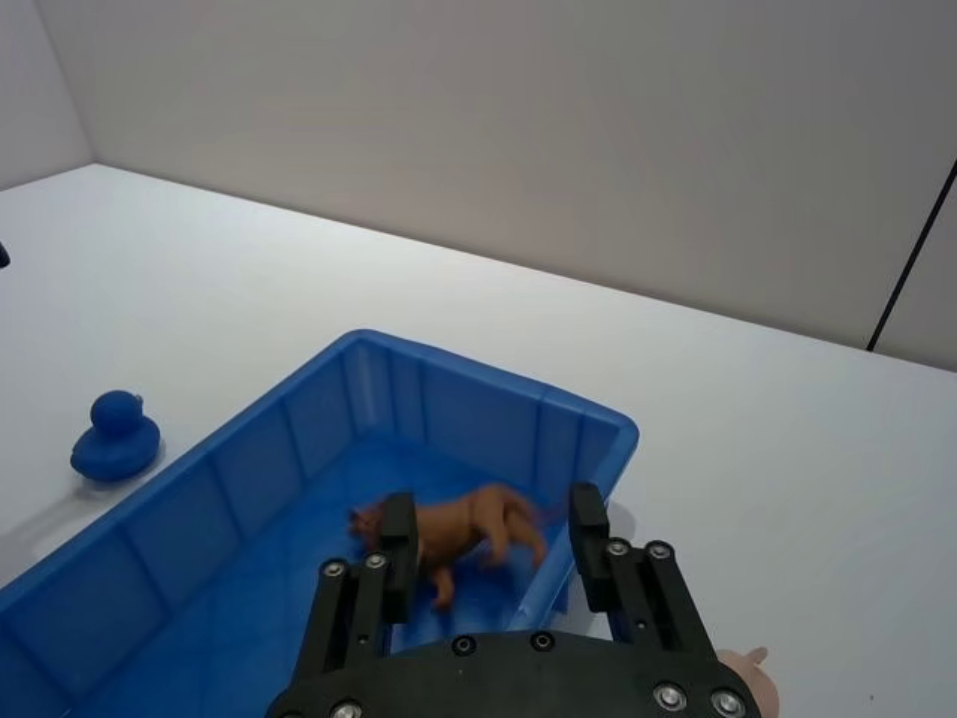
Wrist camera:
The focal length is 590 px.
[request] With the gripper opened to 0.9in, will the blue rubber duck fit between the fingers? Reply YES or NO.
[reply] NO
